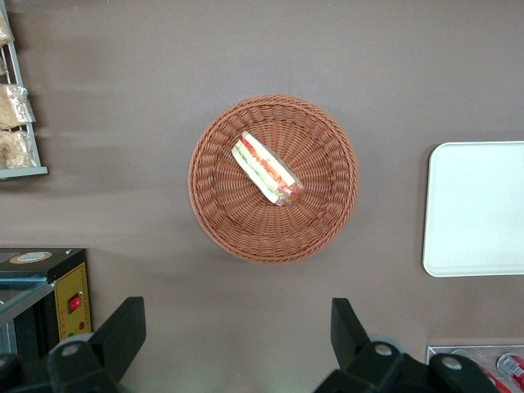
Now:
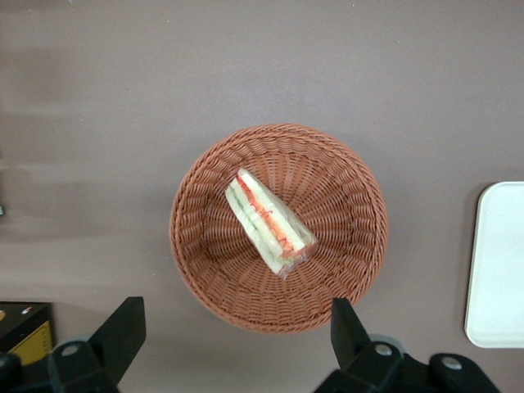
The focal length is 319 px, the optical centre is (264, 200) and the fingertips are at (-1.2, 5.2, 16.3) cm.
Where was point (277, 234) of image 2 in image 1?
[274, 175]
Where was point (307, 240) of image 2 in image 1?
[296, 181]
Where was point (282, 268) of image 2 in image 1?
[278, 199]
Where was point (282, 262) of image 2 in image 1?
[278, 194]
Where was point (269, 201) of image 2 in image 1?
[267, 152]
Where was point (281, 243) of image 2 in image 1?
[277, 181]
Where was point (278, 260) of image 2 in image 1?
[275, 192]
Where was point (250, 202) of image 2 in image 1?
[252, 155]
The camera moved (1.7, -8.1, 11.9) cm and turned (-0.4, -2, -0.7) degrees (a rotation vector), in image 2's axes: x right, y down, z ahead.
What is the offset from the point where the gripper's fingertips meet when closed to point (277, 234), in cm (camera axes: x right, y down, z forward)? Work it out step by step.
In image 1: (274, 175)
Lens distortion: small
Corrected for the turn = (274, 175) rotated by (0.4, 2, 0.7) degrees = (285, 173)
Shift in y = 173 - 234 = -61 px
Pixels from centre = 173 - 200 = -27 px
Depth = (focal length * move down - pixels from centre * move ahead) / shift = (319 * (-8.1) - (-27) * 11.9) / (-61) = (-2583.9 - (-321.3)) / (-61) = -2262.6 / (-61) = 37.1 cm
Right of the camera = (x - centre x) * depth / focal length = (277 - 264) * 37.1 / 319 = 1.5 cm
Down from the camera = (y - centre y) * depth / focal length = (234 - 200) * 37.1 / 319 = 4.0 cm
From the fingertips = (right, down, depth) - fingertips = (1.5, 4.0, 37.1) - (-1.2, 5.2, 16.3) = (2.7, -1.2, 20.8) cm
Would closing now pinch that exact spot? no
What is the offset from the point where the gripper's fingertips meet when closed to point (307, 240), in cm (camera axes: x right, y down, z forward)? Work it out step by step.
In image 1: (296, 181)
Lens distortion: small
Corrected for the turn = (296, 181) rotated by (0.4, 2, 0.7) degrees = (308, 179)
Shift in y = 179 - 240 = -61 px
Pixels from centre = 179 - 200 = -21 px
Depth = (focal length * move down - pixels from centre * move ahead) / shift = (319 * (-8.1) - (-21) * 11.9) / (-61) = (-2583.9 - (-249.9)) / (-61) = -2334 / (-61) = 38.3 cm
Right of the camera = (x - centre x) * depth / focal length = (307 - 264) * 38.3 / 319 = 5.2 cm
Down from the camera = (y - centre y) * depth / focal length = (240 - 200) * 38.3 / 319 = 4.8 cm
From the fingertips = (right, down, depth) - fingertips = (5.2, 4.8, 38.3) - (-1.2, 5.2, 16.3) = (6.4, -0.4, 22.0) cm
Would closing now pinch that exact spot? no
